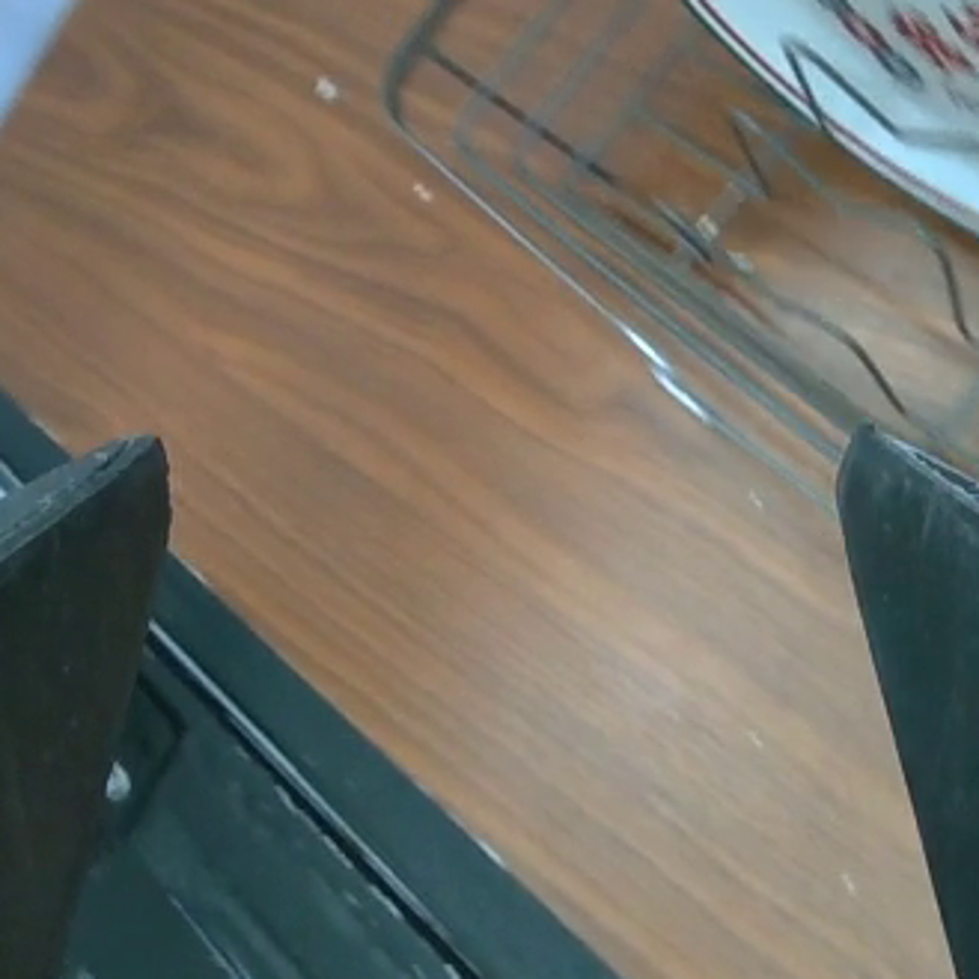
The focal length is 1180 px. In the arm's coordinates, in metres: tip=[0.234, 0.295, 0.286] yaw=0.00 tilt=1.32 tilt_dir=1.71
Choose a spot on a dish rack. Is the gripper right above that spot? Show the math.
Dish rack: at (801, 305)
Going straight down, the gripper lands at: (913, 674)
Error right in the image ≈ -0.021 m
Error up in the image ≈ 0.127 m
Image right, in the arm's axes = (cos(yaw), sin(yaw)) = (cos(0.00), sin(0.00)) = (1.000, 0.000)
Image up, in the arm's axes = (-sin(yaw), cos(yaw)) = (0.000, 1.000)
Move = error right × image right + error up × image up = -0.021 × (1.000, 0.000) + 0.127 × (0.000, 1.000) = (-0.021, 0.127) m
Target = tip + move = (0.234, 0.295) + (-0.021, 0.127) = (0.213, 0.422) m
Distance to move = √((-0.021)² + 0.127²) = 0.129 m
Lined up (within 0.02 m)? 0.129 ≥ 0.02, so no
